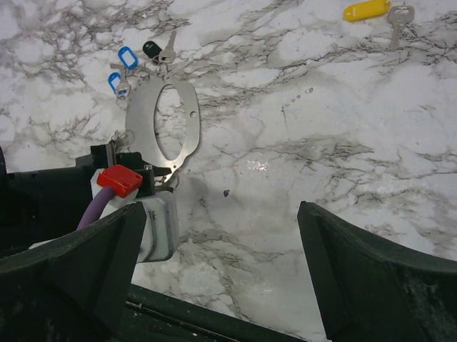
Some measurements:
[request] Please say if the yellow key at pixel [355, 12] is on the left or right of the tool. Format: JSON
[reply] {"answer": "right"}
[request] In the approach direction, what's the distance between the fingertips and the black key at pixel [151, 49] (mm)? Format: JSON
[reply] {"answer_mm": 335}
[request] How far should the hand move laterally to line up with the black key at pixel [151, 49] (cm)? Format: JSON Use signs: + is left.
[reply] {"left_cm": 11.2}
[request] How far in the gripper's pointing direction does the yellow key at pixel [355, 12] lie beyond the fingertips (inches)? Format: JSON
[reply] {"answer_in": 10.5}
